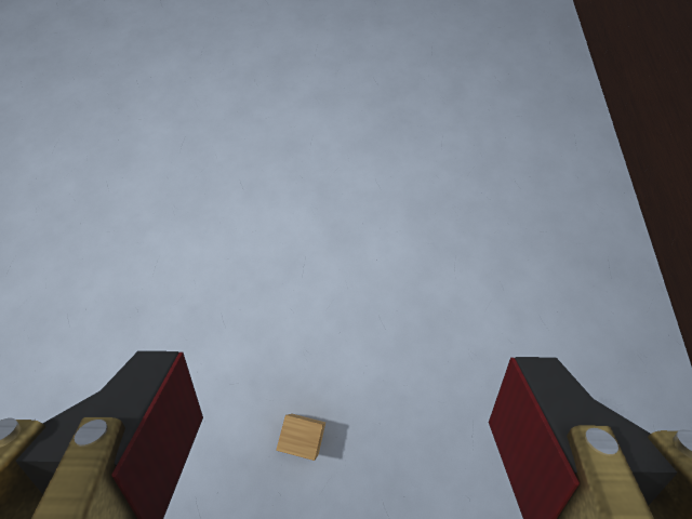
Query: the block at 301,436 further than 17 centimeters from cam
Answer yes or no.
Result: Yes.
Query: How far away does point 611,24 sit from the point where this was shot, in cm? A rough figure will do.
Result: I'd say 141 centimeters.
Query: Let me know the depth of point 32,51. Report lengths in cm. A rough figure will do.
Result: It's about 55 centimeters away.
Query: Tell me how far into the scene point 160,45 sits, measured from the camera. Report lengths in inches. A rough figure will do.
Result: Point 160,45 sits about 22 inches away.
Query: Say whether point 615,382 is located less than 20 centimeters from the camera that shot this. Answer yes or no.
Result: No.
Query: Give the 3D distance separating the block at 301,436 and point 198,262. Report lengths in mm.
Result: 227 millimeters or so.
